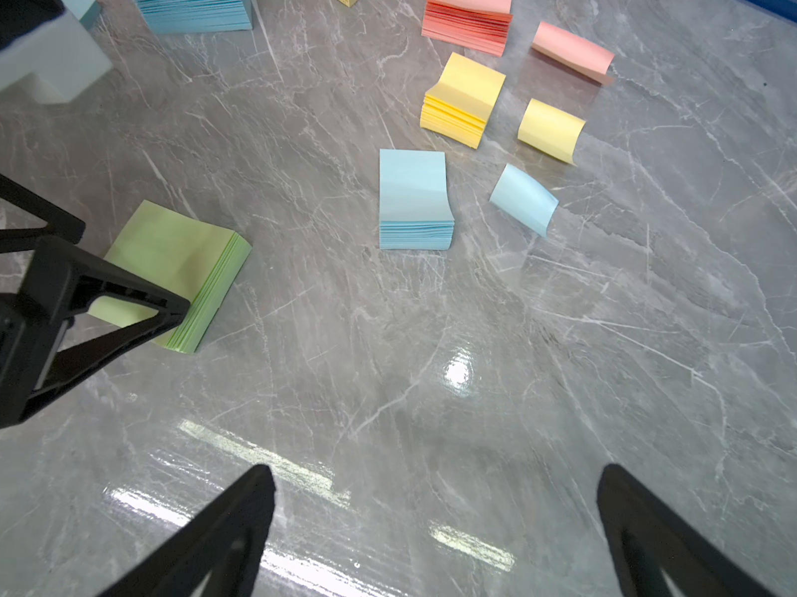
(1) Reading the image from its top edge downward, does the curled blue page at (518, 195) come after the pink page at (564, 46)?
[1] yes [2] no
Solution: 1
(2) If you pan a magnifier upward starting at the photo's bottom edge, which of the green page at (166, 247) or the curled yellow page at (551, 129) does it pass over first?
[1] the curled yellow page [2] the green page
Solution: 2
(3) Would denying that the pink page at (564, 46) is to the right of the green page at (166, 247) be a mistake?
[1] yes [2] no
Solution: 1
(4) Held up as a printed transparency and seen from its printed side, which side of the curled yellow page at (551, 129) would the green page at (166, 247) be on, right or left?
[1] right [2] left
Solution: 2
